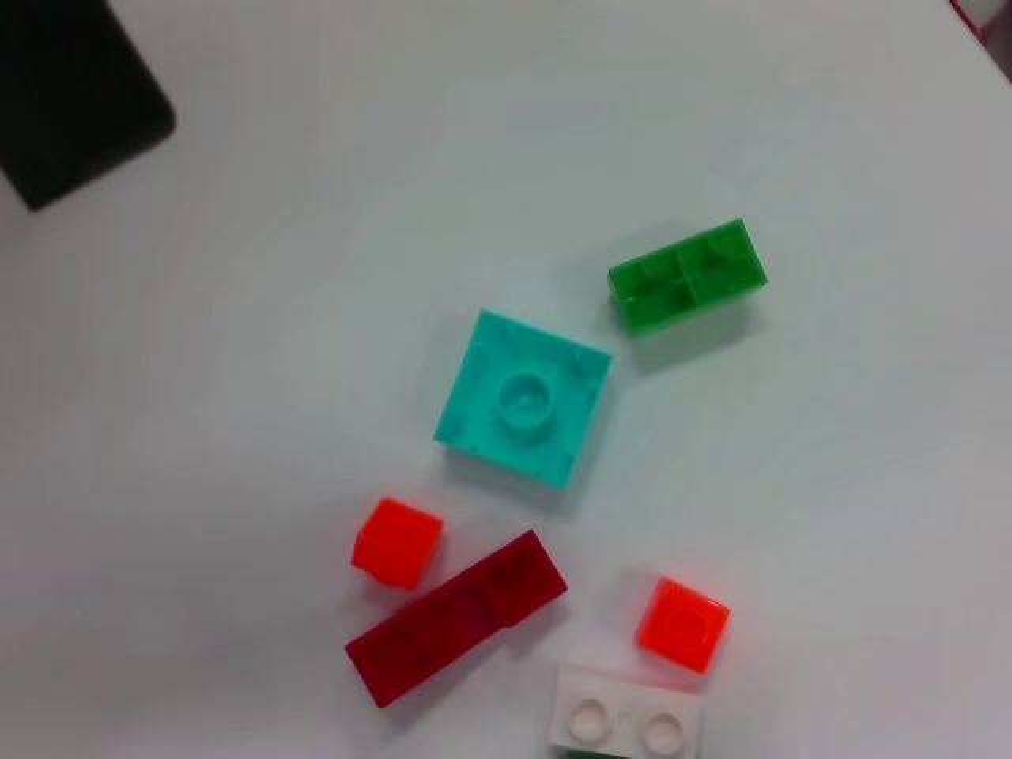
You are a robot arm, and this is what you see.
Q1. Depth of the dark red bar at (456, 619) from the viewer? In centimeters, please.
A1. 21.3 centimeters.

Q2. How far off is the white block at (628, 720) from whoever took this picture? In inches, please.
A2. 8.2 inches.

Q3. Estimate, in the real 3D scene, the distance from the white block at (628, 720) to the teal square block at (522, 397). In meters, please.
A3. 0.074 meters.

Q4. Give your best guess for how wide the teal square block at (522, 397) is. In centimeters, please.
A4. 3.2 centimeters.

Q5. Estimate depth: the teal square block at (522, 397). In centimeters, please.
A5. 22.0 centimeters.

